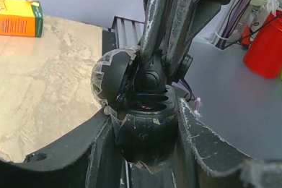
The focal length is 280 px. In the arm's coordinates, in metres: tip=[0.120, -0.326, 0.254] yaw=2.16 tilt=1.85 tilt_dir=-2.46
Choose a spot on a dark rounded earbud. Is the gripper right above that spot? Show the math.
Dark rounded earbud: at (150, 74)
Where the gripper would land: (149, 104)
Error right in the image ~ -0.005 m
Error up in the image ~ -0.004 m
Image right, in the arm's axes = (cos(yaw), sin(yaw)) = (cos(2.16), sin(2.16)) = (-0.556, 0.831)
Image up, in the arm's axes = (-sin(yaw), cos(yaw)) = (-0.831, -0.556)
Move = error right * image right + error up * image up = -0.005 * (-0.556, 0.831) + (-0.004) * (-0.831, -0.556) = (0.006, -0.002) m
New position = tip + move = (0.120, -0.326) + (0.006, -0.002) = (0.126, -0.328) m
Distance to move = sqrt(0.006**2 + (-0.002)**2) = 0.006 m
Lined up (within 0.02 m)? 0.006 < 0.02, so yes
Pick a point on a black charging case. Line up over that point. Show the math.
Black charging case: at (142, 135)
Where the gripper would land: (149, 104)
Error right in the image ~ -0.008 m
Error up in the image ~ -0.042 m
Image right, in the arm's axes = (cos(yaw), sin(yaw)) = (cos(2.16), sin(2.16)) = (-0.556, 0.831)
Image up, in the arm's axes = (-sin(yaw), cos(yaw)) = (-0.831, -0.556)
Move = error right * image right + error up * image up = -0.008 * (-0.556, 0.831) + (-0.042) * (-0.831, -0.556) = (0.039, 0.017) m
New position = tip + move = (0.120, -0.326) + (0.039, 0.017) = (0.159, -0.309) m
Distance to move = sqrt(0.039**2 + 0.017**2) = 0.043 m
Lined up to begin with (within 0.02 m)? 0.043 >= 0.02, so no
